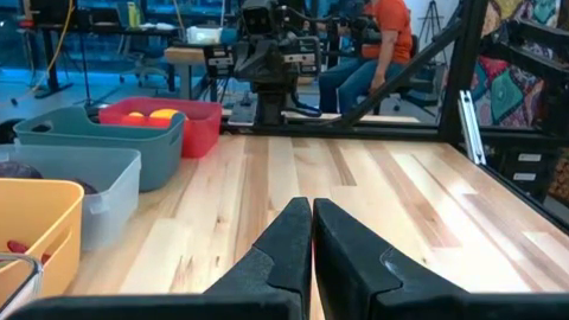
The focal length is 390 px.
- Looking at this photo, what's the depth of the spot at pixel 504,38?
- I'd say 97.9 centimetres.
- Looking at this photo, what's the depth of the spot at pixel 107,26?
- I'd say 366.5 centimetres.
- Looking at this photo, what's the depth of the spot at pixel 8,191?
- I'd say 34.6 centimetres.
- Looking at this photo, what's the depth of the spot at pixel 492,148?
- I'd say 81.9 centimetres.
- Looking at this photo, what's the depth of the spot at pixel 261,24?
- I'd say 56.1 centimetres.
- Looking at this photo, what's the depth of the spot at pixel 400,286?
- I'd say 6.1 centimetres.
